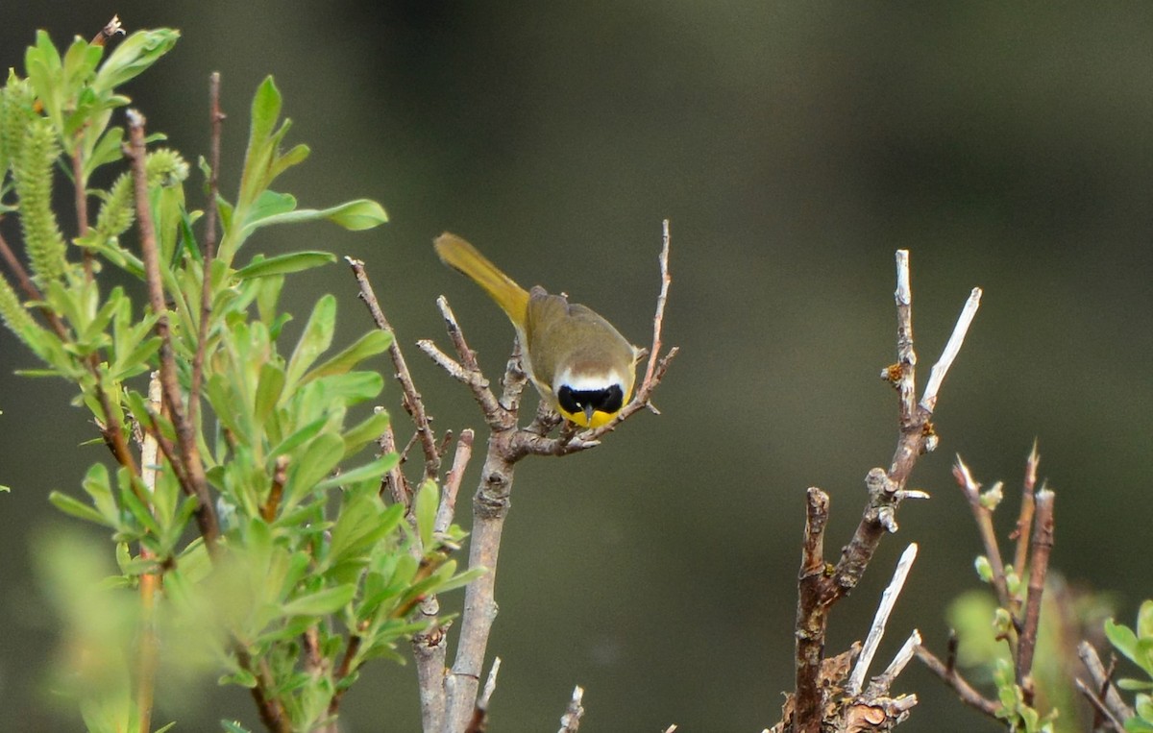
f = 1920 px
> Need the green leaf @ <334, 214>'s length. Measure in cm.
6.3cm
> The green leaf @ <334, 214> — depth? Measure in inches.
32.7in
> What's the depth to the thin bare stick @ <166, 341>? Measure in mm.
777mm
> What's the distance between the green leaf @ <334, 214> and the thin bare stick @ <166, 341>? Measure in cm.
9.9cm
